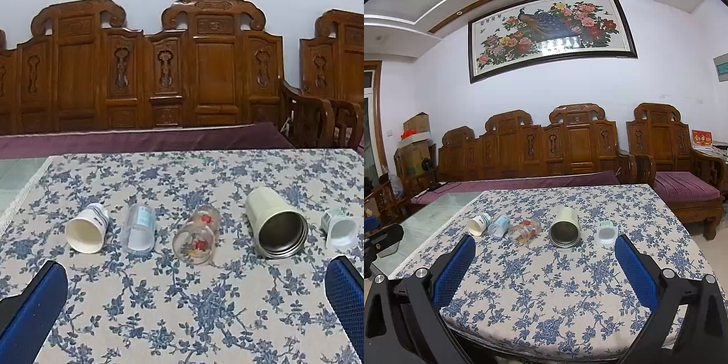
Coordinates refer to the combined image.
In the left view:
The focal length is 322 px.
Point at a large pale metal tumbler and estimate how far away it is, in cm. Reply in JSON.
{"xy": [274, 226], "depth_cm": 52.4}
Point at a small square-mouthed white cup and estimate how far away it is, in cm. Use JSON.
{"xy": [337, 228], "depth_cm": 53.9}
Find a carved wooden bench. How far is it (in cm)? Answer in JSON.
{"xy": [114, 81], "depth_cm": 154.1}
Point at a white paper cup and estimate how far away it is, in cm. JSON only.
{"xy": [87, 228], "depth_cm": 52.4}
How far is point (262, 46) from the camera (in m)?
1.542
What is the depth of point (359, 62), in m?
1.570
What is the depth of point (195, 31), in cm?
151.3
